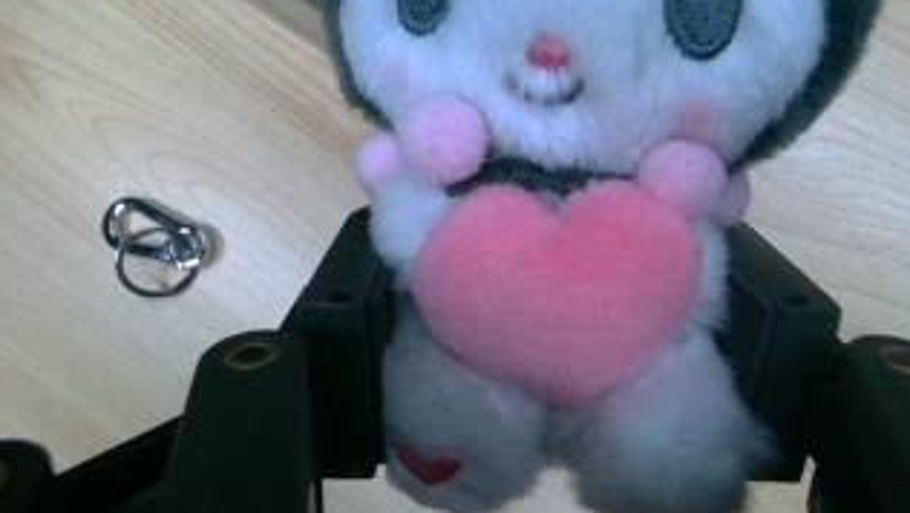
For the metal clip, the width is 46 mm.
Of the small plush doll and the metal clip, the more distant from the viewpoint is the metal clip.
